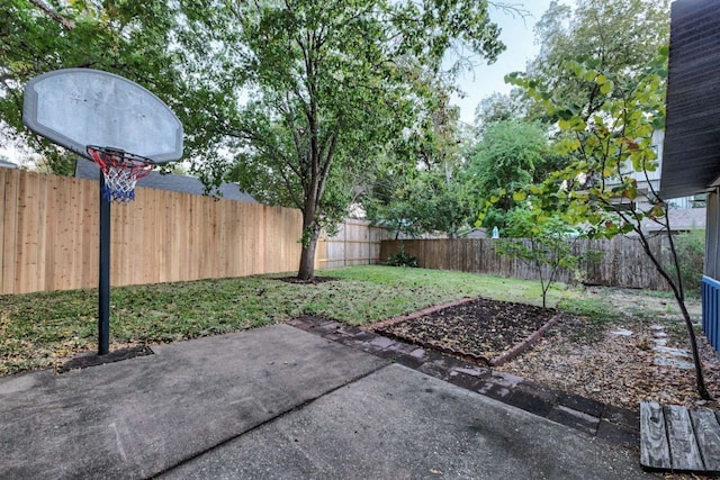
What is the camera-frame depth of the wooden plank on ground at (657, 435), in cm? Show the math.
Opposite edges: (655, 402), (655, 469)
Actual span across the view ≈ 36.6 cm
Apparent span = 469 - 402 = 67 px
Focal length ≈ 310 px
Depth = focal length * actual span / apparent span = 310 * 36.6 / 67 = 169.3 cm
